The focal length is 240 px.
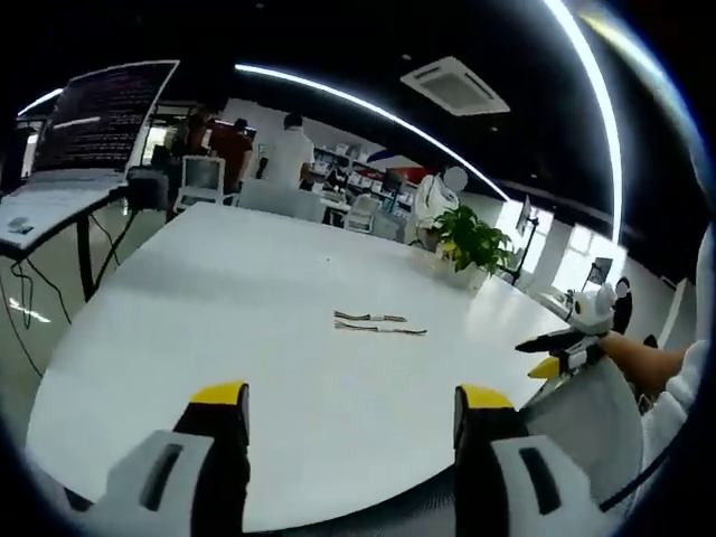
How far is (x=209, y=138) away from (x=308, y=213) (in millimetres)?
2233

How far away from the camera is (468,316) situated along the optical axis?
24.53 inches

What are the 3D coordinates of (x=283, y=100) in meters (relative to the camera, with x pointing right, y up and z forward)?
(-1.694, 4.195, 4.213)

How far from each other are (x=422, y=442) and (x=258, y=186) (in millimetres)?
1313

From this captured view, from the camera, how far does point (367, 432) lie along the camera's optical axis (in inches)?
7.98

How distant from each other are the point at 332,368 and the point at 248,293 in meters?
0.20

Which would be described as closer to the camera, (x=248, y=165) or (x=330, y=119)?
(x=248, y=165)

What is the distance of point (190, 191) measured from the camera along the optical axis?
1.69 metres

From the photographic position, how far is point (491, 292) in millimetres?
1072

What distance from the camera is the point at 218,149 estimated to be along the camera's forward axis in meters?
2.08

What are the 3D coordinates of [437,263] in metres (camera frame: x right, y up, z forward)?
(0.348, 0.062, 0.955)

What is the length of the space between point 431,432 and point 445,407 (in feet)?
0.18

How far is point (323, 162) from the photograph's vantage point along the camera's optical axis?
559.9 cm

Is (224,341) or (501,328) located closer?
(224,341)

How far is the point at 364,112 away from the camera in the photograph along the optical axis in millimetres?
4219

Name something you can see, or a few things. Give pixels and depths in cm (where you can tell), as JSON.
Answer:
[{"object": "round white table", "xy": [201, 336], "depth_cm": 24.1}, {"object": "potted plant", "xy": [470, 241], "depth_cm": 83.0}, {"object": "monitor", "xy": [99, 124]}]

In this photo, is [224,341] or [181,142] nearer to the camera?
[224,341]

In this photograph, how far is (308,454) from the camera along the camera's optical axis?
16.0 cm
